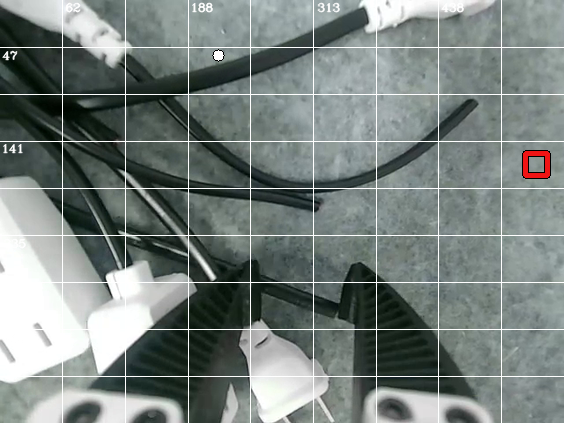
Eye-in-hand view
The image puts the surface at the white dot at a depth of 122mm.
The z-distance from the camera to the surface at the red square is 140mm.
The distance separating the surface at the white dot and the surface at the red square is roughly 114mm.
